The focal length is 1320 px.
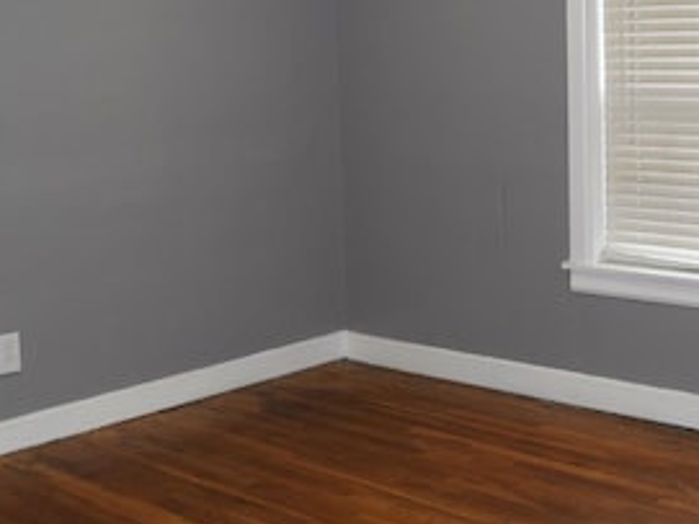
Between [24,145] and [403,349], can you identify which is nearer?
[24,145]

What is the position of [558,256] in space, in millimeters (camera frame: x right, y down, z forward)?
(790, -18, 4968)

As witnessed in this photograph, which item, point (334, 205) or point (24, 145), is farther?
point (334, 205)

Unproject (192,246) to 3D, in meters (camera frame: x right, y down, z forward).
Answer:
(-0.61, -0.06, 5.23)

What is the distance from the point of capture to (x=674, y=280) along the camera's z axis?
460cm

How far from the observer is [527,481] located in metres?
4.25

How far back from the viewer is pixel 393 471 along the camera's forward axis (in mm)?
4427

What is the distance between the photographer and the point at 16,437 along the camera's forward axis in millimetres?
4794

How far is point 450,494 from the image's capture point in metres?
4.19

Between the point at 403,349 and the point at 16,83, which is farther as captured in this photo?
the point at 403,349

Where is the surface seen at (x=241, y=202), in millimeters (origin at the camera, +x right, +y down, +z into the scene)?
(-431, -240, 5371)

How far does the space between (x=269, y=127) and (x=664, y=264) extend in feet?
5.67

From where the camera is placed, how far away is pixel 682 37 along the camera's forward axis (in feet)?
14.8

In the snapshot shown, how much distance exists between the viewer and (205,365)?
17.5ft

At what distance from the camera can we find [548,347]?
5047mm

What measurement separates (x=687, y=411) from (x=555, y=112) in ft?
3.91

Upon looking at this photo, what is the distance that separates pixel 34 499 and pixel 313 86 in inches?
82.7

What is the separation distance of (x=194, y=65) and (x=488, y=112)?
1.15 meters

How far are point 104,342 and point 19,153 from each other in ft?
2.56

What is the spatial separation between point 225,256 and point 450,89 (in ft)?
3.65

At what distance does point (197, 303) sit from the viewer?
5276mm
